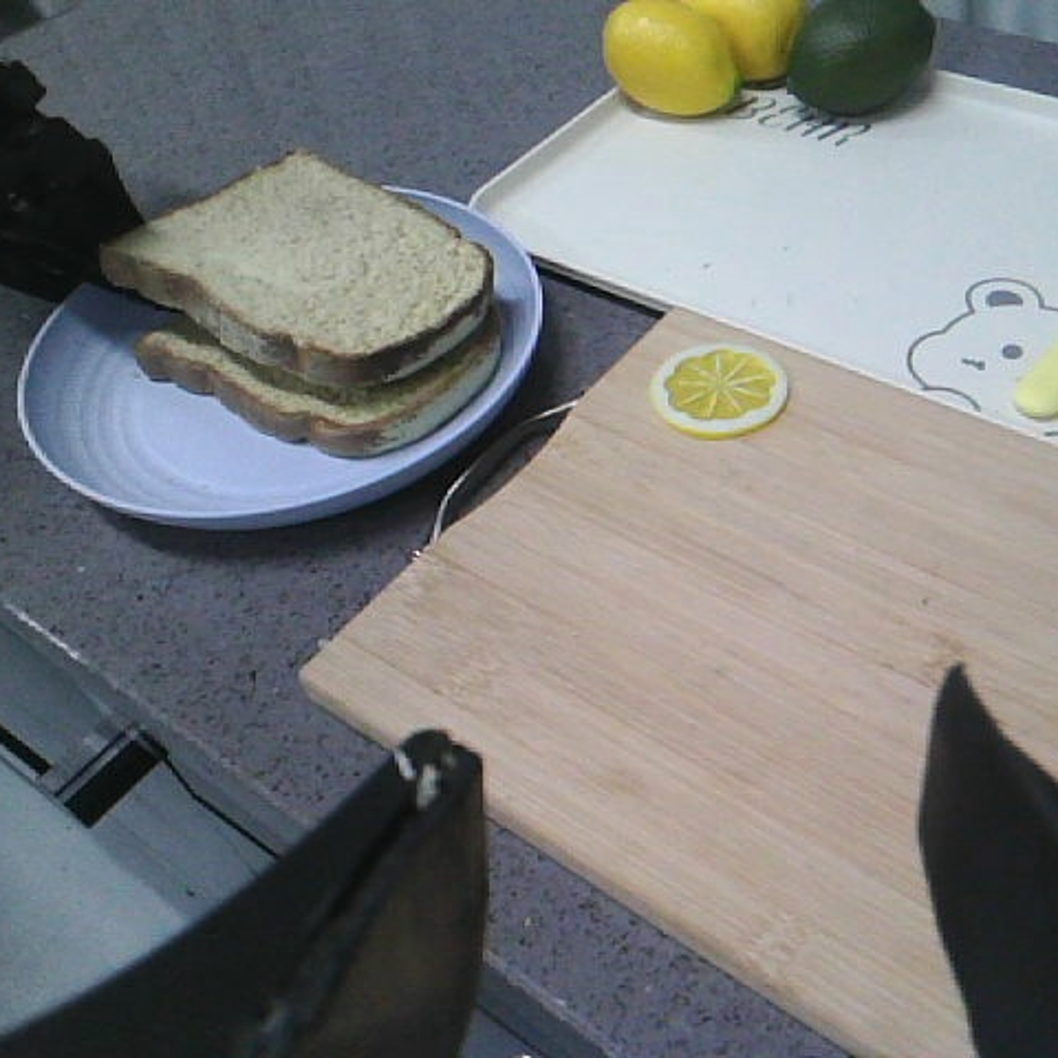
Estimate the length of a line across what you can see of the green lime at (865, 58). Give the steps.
Actual span ≈ 7.6 cm
Opposite edges: (792, 58), (929, 58)
Span in the image = 929 - 792 = 137 px
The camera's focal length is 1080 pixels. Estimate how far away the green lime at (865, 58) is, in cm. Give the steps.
Depth = focal length * actual span / span in the image = 1080 * 7.6 / 137 = 59.9 cm
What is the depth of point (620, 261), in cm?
55.5
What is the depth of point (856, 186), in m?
0.59
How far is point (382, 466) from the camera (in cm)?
45.7
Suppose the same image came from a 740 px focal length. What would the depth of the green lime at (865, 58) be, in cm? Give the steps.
Depth = focal length * actual span / span in the image = 740 * 7.6 / 137 = 41.1 cm
